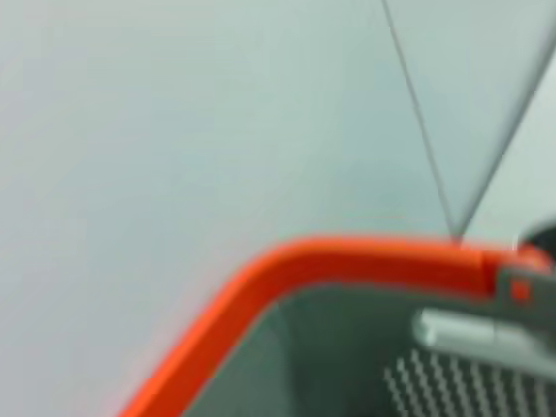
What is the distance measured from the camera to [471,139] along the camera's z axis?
52.3 cm

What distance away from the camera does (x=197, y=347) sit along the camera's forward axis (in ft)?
0.917

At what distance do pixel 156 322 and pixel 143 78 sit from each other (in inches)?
4.33

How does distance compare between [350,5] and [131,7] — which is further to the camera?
[350,5]

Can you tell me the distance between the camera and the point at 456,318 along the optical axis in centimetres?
28.1

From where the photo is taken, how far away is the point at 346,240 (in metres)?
0.288

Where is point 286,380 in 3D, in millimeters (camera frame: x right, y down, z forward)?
(5, 92, 325)

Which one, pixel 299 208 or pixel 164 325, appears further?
pixel 299 208

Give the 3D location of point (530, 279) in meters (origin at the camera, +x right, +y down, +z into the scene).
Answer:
(0.099, 0.028, 0.242)

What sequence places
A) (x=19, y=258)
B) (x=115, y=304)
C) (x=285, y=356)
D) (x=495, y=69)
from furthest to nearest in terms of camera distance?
1. (x=495, y=69)
2. (x=285, y=356)
3. (x=115, y=304)
4. (x=19, y=258)

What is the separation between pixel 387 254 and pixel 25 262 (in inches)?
5.97

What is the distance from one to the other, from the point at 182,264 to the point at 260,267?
39 millimetres

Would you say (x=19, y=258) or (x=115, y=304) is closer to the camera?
(x=19, y=258)

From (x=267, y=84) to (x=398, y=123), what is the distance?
5.61 inches

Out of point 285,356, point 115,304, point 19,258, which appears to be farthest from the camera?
point 285,356

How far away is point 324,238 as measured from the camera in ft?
0.968

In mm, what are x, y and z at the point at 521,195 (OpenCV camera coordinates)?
(212, -12, 536)

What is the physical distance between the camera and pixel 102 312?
256mm

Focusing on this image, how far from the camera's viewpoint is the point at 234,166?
1.003 feet

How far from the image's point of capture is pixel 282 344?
31.6cm

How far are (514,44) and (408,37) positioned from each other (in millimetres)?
197

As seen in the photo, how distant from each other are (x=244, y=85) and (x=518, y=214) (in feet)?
1.041

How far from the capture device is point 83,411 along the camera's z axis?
0.256 metres
